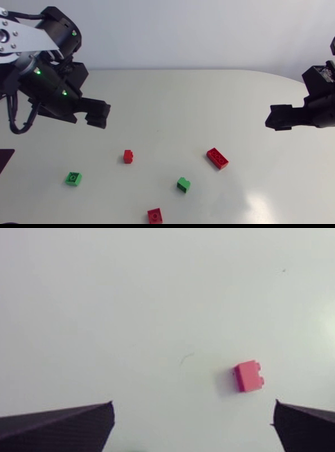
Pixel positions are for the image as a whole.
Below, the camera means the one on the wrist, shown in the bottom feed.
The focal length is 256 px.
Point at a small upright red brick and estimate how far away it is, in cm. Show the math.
Location: (247, 376)
Edges: (244, 363), (251, 391)
Apparent span = √((251 − 244)² + (391 − 363)²) = 29 px
True span ≈ 3.1 cm
Depth = focal length × true span ÷ apparent span = 256 × 3.1 ÷ 29 = 27.4 cm
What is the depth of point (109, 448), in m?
0.277
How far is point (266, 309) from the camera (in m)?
0.305
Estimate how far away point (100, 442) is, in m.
0.096
